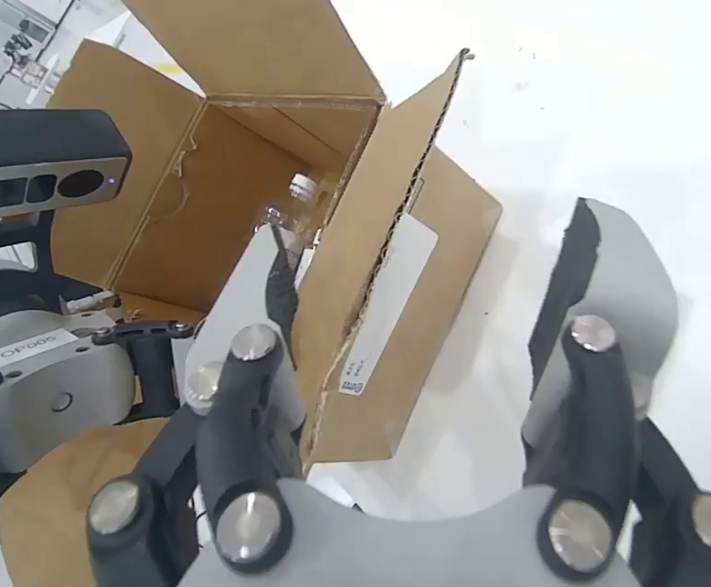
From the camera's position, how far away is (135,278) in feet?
1.523

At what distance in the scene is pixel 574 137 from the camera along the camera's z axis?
324 millimetres

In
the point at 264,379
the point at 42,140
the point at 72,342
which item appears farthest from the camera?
the point at 72,342

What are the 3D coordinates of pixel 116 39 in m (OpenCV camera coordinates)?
(-1.014, -1.053, 1.827)

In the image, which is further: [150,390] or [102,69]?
[102,69]

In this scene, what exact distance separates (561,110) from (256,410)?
1.195 feet

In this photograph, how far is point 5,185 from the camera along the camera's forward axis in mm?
175

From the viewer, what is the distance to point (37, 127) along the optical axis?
18.2 centimetres

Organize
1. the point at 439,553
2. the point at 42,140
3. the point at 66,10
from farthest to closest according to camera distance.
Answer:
the point at 66,10
the point at 42,140
the point at 439,553

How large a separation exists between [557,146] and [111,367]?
0.332m

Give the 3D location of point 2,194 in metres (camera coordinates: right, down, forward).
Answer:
(-0.135, -0.038, 0.178)

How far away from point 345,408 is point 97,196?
0.651ft

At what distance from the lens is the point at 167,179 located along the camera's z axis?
1.463 ft

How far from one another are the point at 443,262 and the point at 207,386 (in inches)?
10.58

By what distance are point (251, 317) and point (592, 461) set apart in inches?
2.77

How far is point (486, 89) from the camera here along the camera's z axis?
402 mm

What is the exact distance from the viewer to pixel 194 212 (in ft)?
1.538

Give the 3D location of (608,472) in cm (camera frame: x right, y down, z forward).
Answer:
(3.5, 2.6, 6.1)

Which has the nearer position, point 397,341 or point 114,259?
point 397,341

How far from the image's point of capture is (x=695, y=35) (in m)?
0.267

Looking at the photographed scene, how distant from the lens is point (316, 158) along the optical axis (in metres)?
0.474

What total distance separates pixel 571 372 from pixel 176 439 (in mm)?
68

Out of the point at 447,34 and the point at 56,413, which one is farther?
the point at 447,34
